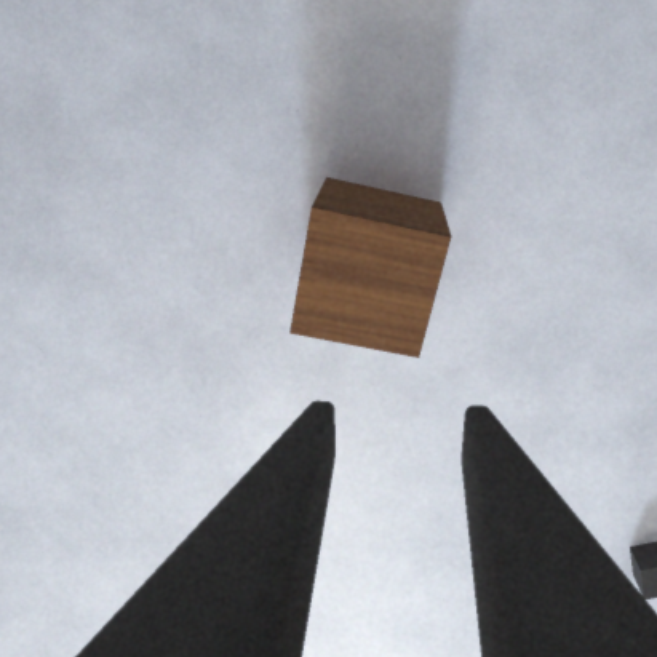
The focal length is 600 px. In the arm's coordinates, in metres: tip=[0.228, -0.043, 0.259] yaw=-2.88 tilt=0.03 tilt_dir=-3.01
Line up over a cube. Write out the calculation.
Cube: pixel (370, 267)
Going straight down, the gripper lands at: (396, 186)
Error right in the picture ≈ -0.010 m
Error up in the picture ≈ -0.023 m
Picture right, in the arm's axes = (cos(yaw), sin(yaw)) = (cos(-2.88), sin(-2.88)) = (-0.966, -0.259)
Picture up, in the arm's axes = (-sin(yaw), cos(yaw)) = (0.259, -0.966)
Move = error right * picture right + error up * picture up = -0.010 * (-0.966, -0.259) + (-0.023) * (0.259, -0.966) = (0.004, 0.025) m
Goal = tip + move = (0.228, -0.043) + (0.004, 0.025) = (0.232, -0.018) m
Length of the move = sqrt(0.004^2 + 0.025^2) = 0.025 m
Already lined up (within 0.02 m)? 0.025 >= 0.02, so no
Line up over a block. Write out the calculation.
Block: pixel (653, 569)
Going straight down, the gripper lands at: (396, 186)
Error right in the picture ≈ 0.175 m
Error up in the picture ≈ -0.244 m
Picture right, in the arm's axes = (cos(yaw), sin(yaw)) = (cos(-2.88), sin(-2.88)) = (-0.966, -0.259)
Picture up, in the arm's axes = (-sin(yaw), cos(yaw)) = (0.259, -0.966)
Move = error right * picture right + error up * picture up = 0.175 * (-0.966, -0.259) + (-0.244) * (0.259, -0.966) = (-0.232, 0.190) m
Goal = tip + move = (0.228, -0.043) + (-0.232, 0.190) = (-0.004, 0.147) m
Length of the move = sqrt((-0.232)^2 + 0.190^2) = 0.300 m
Already lined up (within 0.02 m)? 0.300 >= 0.02, so no
